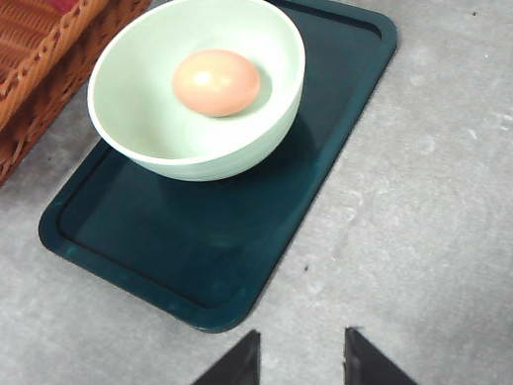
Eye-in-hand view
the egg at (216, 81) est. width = 58 mm
